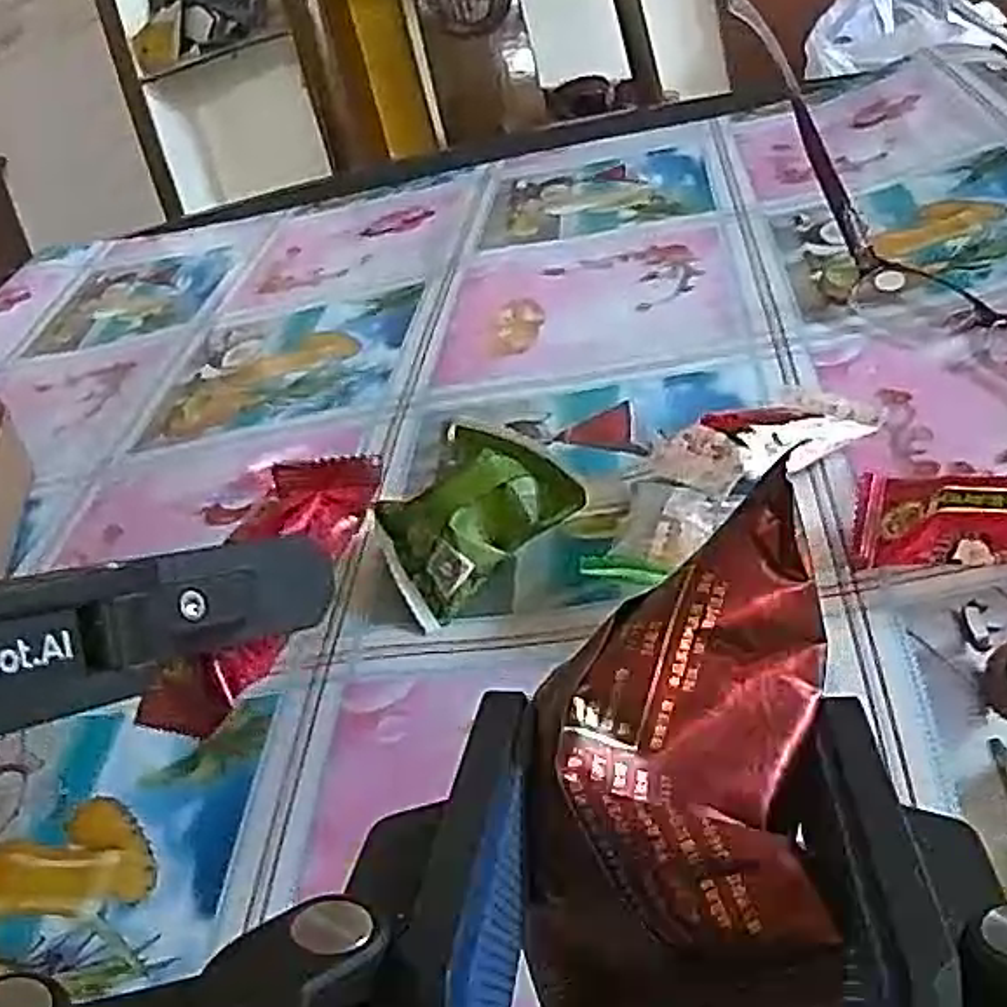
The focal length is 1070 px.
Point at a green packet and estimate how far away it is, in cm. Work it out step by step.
Location: (497, 488)
Opposite edges: (394, 571), (538, 447)
Size in the image = sqrt((538 - 394)**2 + (571 - 447)**2) = 190 px
Actual size ~ 5.7 cm
Depth = focal length * actual size / size in the image = 1070 * 5.7 / 190 = 32.1 cm
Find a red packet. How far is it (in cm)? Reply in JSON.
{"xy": [913, 520], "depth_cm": 28.4}
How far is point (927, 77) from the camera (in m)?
0.614
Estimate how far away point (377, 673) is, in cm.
28.8
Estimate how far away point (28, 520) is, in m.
0.405
